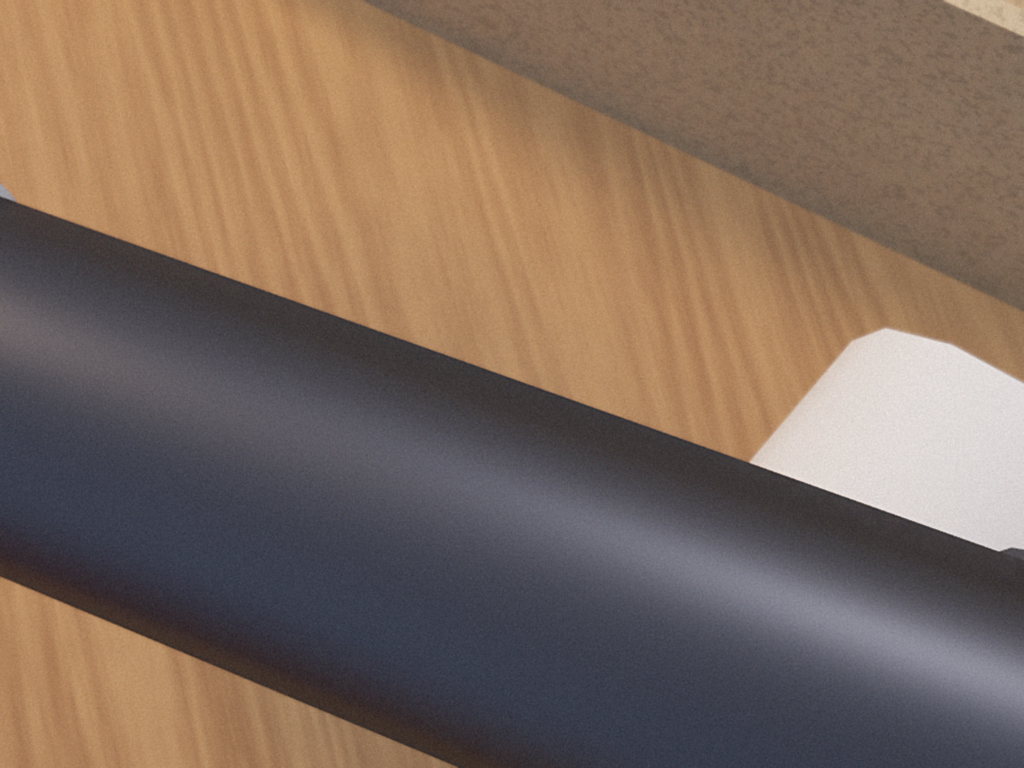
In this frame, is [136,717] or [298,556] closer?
[298,556]

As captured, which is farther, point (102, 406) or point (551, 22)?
point (551, 22)

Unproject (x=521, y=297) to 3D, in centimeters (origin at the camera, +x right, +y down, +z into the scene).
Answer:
(0.3, -3.1, 63.0)

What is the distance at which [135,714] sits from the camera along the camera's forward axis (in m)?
0.593

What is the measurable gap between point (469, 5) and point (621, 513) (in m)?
0.333

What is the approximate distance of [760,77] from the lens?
0.563 metres

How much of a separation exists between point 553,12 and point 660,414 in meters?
0.143

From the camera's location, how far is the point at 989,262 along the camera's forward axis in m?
0.604

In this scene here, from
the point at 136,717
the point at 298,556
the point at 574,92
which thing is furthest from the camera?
the point at 574,92

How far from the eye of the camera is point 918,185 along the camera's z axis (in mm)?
578

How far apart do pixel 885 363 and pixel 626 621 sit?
0.410ft

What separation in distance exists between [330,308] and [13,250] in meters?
0.266

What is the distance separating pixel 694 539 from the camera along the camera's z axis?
32.4 centimetres

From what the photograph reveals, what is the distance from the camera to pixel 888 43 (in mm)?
506

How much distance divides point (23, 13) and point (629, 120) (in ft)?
0.755

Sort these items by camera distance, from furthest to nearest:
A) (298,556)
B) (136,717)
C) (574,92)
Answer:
(574,92) → (136,717) → (298,556)

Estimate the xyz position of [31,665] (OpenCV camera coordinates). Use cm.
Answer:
(-16.2, 9.5, 59.7)

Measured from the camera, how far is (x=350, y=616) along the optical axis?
13.12 inches

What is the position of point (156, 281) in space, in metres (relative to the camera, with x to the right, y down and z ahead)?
(-0.073, -0.021, 0.365)

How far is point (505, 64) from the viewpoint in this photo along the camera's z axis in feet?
2.134

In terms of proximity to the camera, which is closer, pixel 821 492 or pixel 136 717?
pixel 821 492

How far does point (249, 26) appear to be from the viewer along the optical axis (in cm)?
65.9

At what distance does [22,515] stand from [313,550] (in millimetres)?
64
